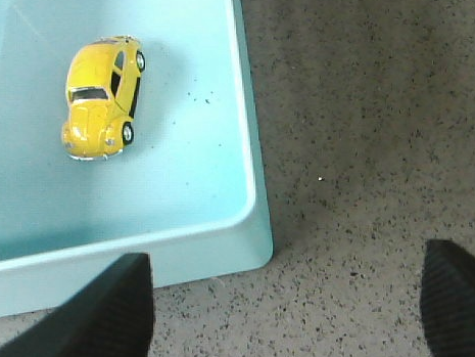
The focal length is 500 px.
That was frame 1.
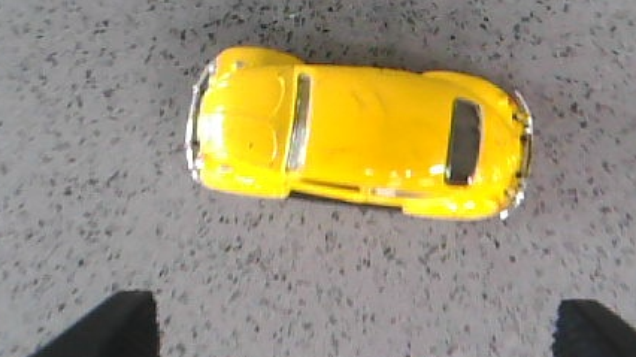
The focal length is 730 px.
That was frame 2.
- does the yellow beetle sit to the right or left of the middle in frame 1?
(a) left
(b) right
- (a) left
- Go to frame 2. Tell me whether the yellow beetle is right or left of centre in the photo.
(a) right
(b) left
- (a) right
